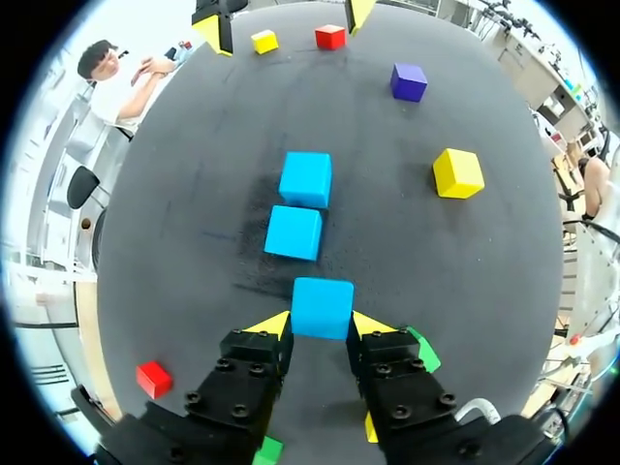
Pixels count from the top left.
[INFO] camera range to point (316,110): 17 cm.
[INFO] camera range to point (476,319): 13 cm.
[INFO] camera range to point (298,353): 14 cm.
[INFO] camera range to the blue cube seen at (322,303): 10 cm.
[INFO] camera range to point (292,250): 12 cm.
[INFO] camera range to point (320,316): 10 cm.
